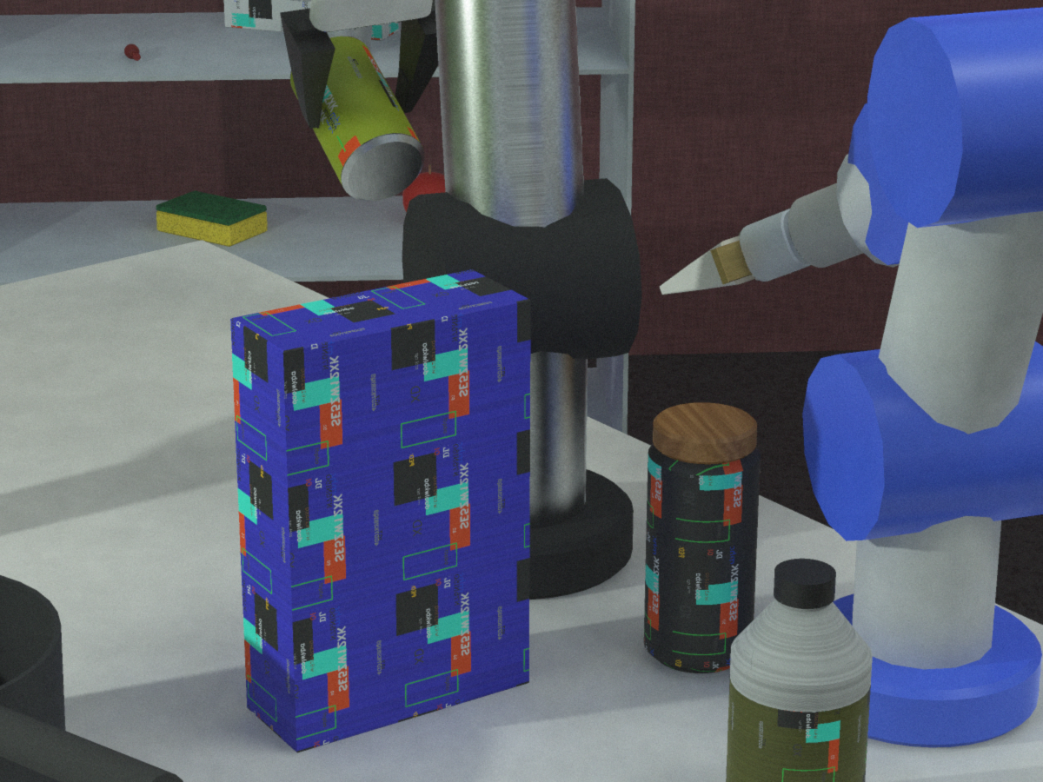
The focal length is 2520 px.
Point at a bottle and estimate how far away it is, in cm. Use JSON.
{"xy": [799, 685], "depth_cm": 121.6}
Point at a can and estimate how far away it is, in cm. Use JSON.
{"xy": [365, 126], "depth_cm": 185.0}
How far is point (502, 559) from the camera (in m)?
1.390
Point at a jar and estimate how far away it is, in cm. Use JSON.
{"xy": [700, 534], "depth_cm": 140.3}
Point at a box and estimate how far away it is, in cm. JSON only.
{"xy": [383, 504], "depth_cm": 133.4}
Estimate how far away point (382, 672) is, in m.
1.369
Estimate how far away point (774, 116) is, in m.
3.607
